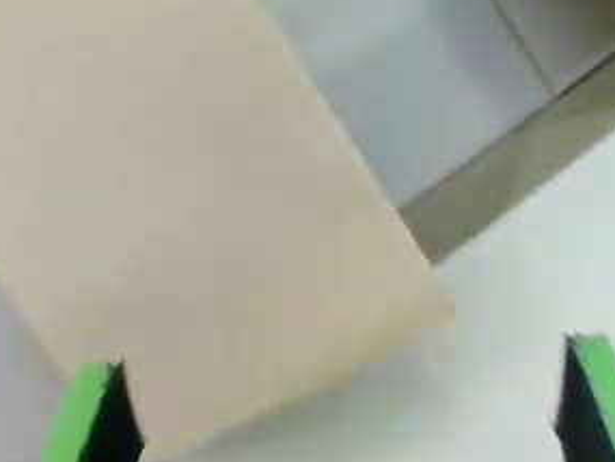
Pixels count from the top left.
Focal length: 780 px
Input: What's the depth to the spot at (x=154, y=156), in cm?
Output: 21.9 cm
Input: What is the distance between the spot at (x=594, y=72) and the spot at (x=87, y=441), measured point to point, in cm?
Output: 31.9 cm
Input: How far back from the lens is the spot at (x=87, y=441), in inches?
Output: 4.5 in
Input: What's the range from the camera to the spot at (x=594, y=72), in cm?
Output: 35.9 cm
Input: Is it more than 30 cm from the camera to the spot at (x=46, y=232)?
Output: no
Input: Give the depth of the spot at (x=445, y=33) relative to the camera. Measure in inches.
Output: 13.8 in
